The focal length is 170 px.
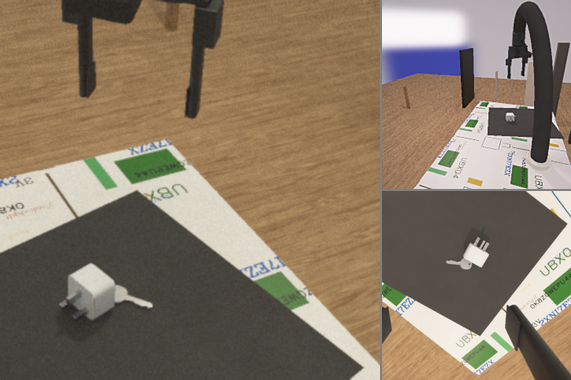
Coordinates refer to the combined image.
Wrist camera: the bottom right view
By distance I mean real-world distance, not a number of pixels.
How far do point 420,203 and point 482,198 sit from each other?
4.93 inches

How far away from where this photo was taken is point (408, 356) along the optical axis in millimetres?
1532

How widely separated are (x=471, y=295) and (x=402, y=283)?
6.59 inches

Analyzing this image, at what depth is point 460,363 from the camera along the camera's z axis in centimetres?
159.2

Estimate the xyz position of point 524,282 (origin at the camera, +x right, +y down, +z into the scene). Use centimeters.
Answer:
(11.5, -0.8, 40.2)

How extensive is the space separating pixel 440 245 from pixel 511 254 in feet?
0.527

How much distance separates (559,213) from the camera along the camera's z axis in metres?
0.359

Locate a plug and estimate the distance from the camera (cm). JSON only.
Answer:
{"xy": [476, 253], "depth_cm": 33.1}

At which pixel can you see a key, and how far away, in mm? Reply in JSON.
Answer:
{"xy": [462, 263], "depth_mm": 374}

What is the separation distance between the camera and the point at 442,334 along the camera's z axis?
1.425 feet

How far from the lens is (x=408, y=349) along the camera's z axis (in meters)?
1.508

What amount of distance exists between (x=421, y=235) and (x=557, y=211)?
291mm

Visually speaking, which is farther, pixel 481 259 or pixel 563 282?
pixel 563 282

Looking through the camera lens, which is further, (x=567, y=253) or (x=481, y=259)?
(x=567, y=253)

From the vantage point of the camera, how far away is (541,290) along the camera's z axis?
411mm

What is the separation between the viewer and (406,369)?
1576mm

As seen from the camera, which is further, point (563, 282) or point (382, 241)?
point (563, 282)

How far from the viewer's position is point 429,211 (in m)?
0.338

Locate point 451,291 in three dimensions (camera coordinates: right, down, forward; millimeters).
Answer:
(-61, 14, 397)
